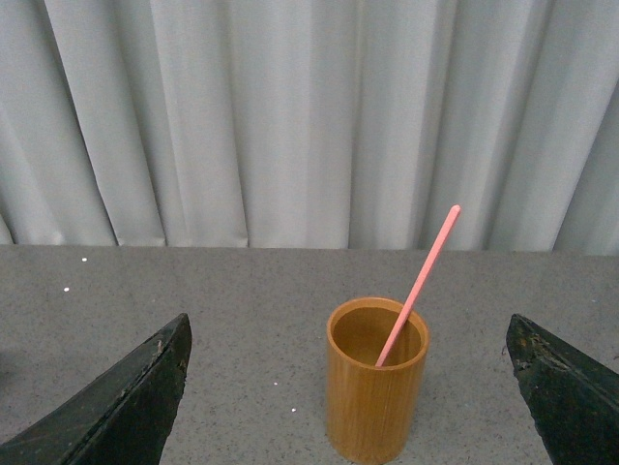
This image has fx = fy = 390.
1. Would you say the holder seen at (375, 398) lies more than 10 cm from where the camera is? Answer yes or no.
yes
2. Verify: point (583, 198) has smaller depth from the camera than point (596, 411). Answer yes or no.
no
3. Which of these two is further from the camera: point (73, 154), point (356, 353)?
point (73, 154)
